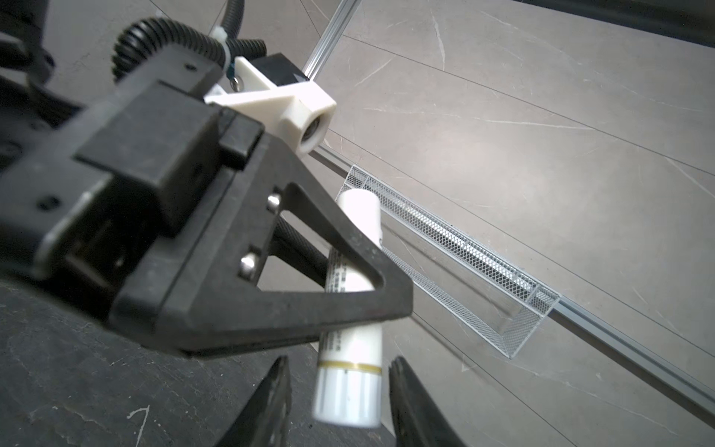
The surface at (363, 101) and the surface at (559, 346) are 706 millimetres apart.
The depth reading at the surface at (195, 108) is 64 millimetres.
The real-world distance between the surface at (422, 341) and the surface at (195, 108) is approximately 630 millimetres.
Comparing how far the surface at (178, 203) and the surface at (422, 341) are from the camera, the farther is the surface at (422, 341).
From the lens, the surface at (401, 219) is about 597 millimetres away.
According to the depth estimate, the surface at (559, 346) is 492 millimetres from the camera.
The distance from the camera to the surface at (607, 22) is 533 millimetres.
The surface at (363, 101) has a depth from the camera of 724 millimetres.
